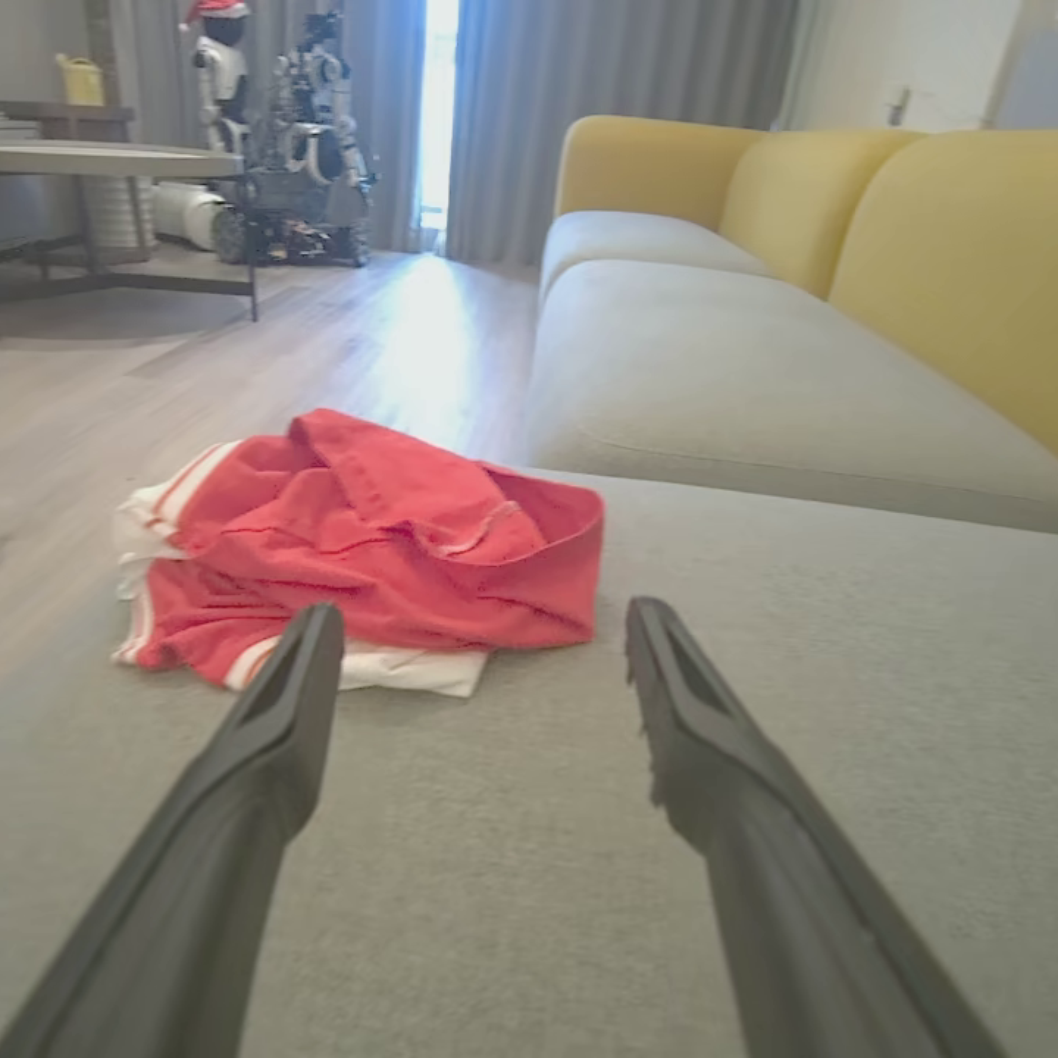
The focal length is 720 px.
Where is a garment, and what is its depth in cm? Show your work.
Location: (332, 512)
Edges: (118, 544), (599, 559)
Apparent size = sqrt((599 - 118)^2 + (559 - 544)^2) = 481 px
Physical size ≈ 23.4 cm
Distance = focal length * physical size / apparent size = 720 * 23.4 / 481 = 35.0 cm
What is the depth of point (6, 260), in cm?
257.8
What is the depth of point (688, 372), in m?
0.812
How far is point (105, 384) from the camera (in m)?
1.667
